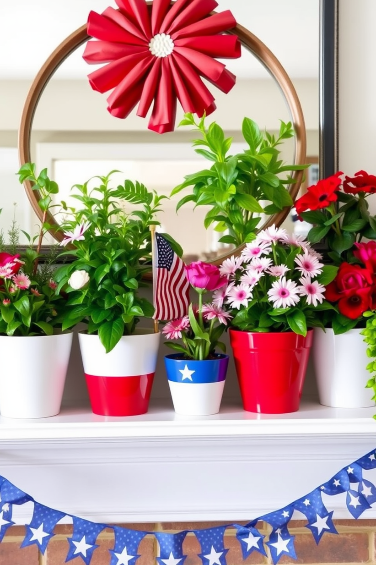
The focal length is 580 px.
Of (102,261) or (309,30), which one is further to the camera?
(309,30)

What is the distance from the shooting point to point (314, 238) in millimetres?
1058

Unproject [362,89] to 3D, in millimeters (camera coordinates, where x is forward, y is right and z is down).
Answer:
(1176, 351, -388)

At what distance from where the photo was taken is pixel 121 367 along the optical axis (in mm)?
957

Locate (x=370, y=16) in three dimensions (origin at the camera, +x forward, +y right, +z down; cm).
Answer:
(118, 37, -53)

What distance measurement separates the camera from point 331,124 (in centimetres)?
115

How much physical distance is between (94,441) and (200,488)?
0.77 ft

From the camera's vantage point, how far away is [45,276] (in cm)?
104

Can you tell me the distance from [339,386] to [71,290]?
50 centimetres

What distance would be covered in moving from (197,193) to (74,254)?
26cm

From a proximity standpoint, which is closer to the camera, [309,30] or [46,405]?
[46,405]

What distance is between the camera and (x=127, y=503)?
1.05m

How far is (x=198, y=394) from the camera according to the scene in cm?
96

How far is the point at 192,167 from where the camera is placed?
1124mm

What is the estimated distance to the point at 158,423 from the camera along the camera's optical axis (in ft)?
3.04

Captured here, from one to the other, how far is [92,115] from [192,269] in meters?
0.40

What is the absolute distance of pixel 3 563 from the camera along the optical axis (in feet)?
3.72

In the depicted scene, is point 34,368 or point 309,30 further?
point 309,30

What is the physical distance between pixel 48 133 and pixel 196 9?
1.20 feet

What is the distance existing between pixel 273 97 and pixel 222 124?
12 cm

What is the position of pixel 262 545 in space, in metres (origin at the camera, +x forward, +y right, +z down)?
(1.06, 0.14, 0.49)
